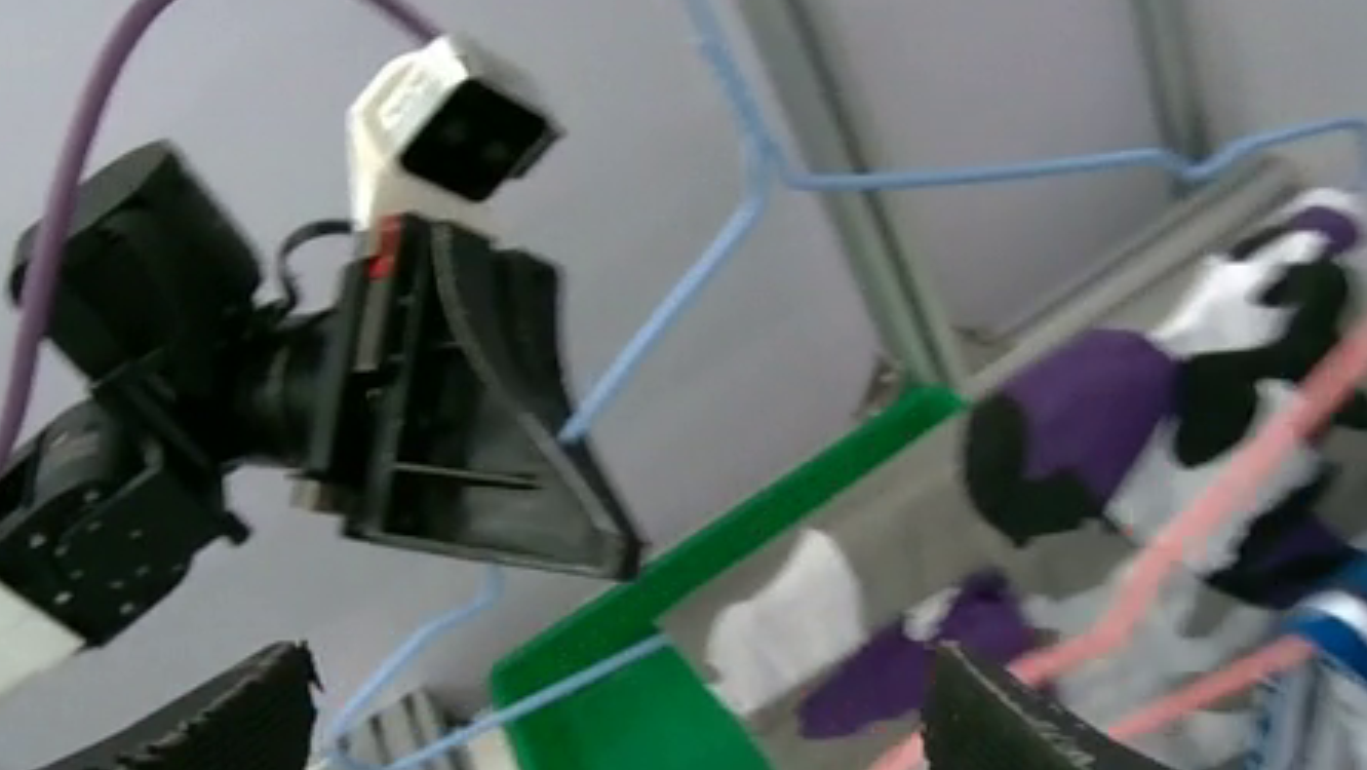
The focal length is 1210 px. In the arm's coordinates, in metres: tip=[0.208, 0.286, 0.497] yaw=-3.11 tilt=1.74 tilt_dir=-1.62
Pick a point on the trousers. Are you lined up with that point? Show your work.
Trousers: at (1193, 445)
Where the gripper would land if it went straight down: below the image
Error right in the image ≈ 0.123 m
Error up in the image ≈ 0.220 m
Image right, in the arm's axes = (cos(yaw), sin(yaw)) = (cos(-3.11), sin(-3.11)) = (-1.000, -0.032)
Image up, in the arm's axes = (-sin(yaw), cos(yaw)) = (0.032, -1.000)
Move = error right · image right + error up · image up = 0.123 · (-1.000, -0.032) + 0.220 · (0.032, -1.000) = (-0.116, -0.224) m
Target = tip + move = (0.208, 0.286) + (-0.116, -0.224) = (0.092, 0.062) m
Length of the move = √((-0.116)² + (-0.224)²) = 0.252 m
Lined up (within 0.02 m)? 0.252 ≥ 0.02, so no
